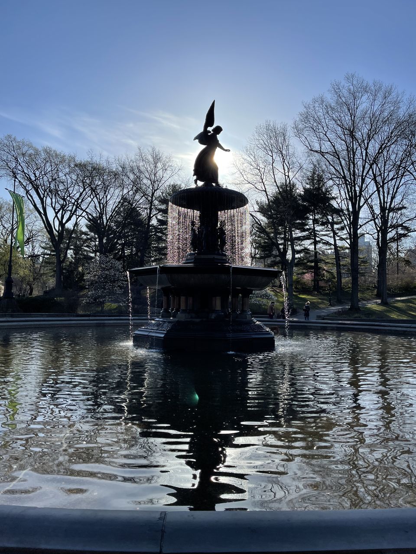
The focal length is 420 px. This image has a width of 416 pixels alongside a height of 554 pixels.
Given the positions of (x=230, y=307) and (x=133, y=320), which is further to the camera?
(x=133, y=320)

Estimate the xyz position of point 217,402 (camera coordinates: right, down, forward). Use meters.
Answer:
(0.15, 1.97, 6.50)

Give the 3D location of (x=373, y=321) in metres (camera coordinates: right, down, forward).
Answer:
(10.91, 2.95, 27.39)

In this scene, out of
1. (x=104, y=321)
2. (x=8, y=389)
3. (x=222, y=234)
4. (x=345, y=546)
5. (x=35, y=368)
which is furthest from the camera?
(x=104, y=321)

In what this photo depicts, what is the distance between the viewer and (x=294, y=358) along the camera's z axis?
465 inches

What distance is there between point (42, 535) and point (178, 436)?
2.53m

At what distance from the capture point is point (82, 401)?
652 cm

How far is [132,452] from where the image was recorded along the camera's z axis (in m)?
4.25

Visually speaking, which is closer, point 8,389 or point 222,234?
point 8,389

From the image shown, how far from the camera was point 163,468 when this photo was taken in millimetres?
3861

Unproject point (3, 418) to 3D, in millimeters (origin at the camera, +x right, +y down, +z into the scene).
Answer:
(-2689, 1868, 5477)

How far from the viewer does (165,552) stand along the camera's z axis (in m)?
2.28

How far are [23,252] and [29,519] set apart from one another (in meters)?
34.8

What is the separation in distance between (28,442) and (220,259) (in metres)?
12.2

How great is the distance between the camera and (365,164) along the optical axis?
1310 inches

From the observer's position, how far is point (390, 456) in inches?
165

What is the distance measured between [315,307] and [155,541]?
45291 mm

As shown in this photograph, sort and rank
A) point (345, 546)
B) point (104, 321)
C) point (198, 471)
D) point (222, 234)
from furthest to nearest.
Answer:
point (104, 321) > point (222, 234) > point (198, 471) > point (345, 546)

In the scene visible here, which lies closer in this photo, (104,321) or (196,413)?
(196,413)

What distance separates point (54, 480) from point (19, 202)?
3576 centimetres

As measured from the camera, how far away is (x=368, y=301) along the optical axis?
5075 centimetres

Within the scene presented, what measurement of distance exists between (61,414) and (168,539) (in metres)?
3.81

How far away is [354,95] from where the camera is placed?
3225 cm
